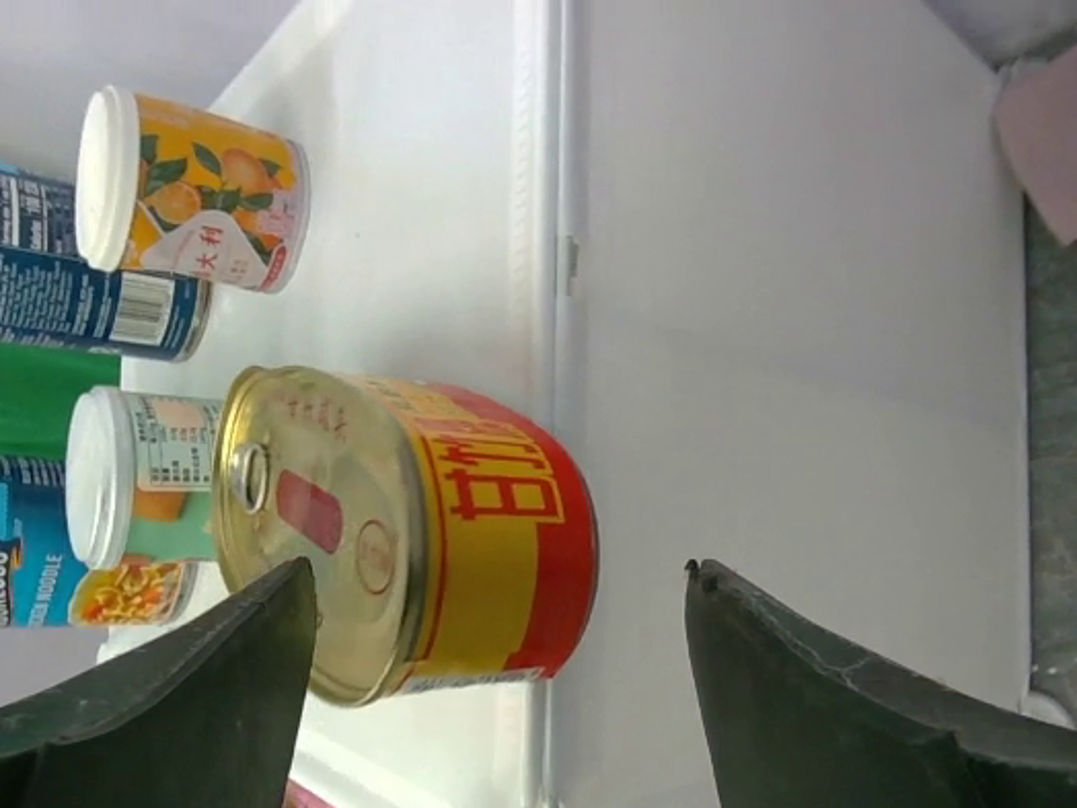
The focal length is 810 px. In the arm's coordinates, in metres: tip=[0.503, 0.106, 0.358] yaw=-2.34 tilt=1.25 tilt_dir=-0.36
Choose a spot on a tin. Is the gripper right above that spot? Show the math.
Tin: pixel (436, 512)
Spot straight below the gripper: (497, 586)
Offset right in the picture ≈ -0.003 m
Offset up in the picture ≈ 0.013 m
Picture right, in the arm's axes = (cos(yaw), sin(yaw)) = (cos(-2.34), sin(-2.34)) = (-0.696, -0.718)
Picture up, in the arm's axes = (-sin(yaw), cos(yaw)) = (0.718, -0.696)
Move = offset right * picture right + offset up * picture up = -0.003 * (-0.696, -0.718) + 0.013 * (0.718, -0.696) = (0.011, -0.007) m
New position = tip + move = (0.503, 0.106) + (0.011, -0.007) = (0.514, 0.099) m
Distance to move = sqrt(0.011^2 + (-0.007)^2) = 0.013 m
Lined up (within 0.02 m)? 0.013 < 0.02, so yes
